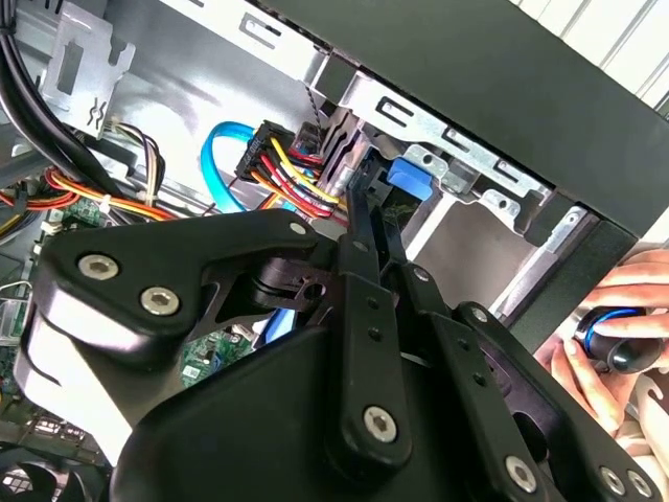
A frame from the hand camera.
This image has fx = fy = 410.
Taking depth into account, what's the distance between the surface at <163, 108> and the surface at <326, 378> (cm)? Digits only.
26.6
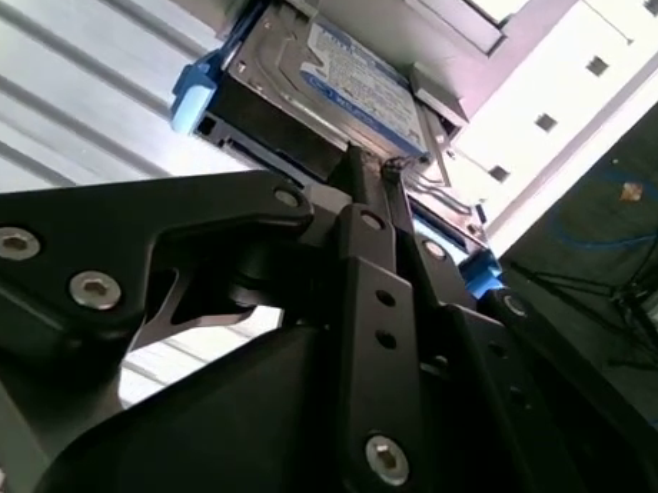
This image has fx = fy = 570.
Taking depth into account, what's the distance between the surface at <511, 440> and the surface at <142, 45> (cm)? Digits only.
29.3
